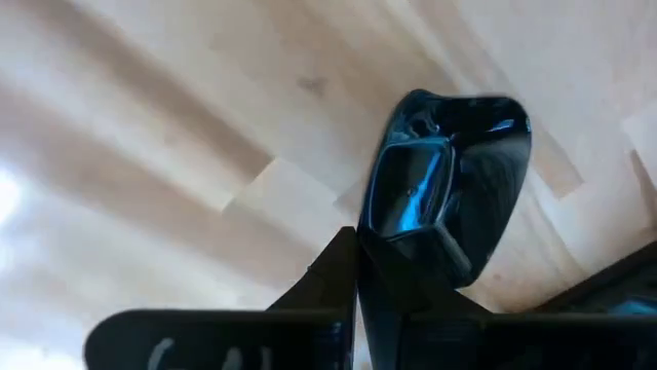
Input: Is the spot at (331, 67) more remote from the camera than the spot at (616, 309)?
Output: no
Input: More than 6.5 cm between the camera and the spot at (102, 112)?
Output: yes
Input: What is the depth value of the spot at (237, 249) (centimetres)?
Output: 18.8
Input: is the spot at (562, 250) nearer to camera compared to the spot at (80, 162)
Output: no
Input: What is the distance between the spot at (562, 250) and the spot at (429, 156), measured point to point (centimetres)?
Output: 15.0
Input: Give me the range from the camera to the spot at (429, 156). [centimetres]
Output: 12.0
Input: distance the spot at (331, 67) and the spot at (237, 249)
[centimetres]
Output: 11.1
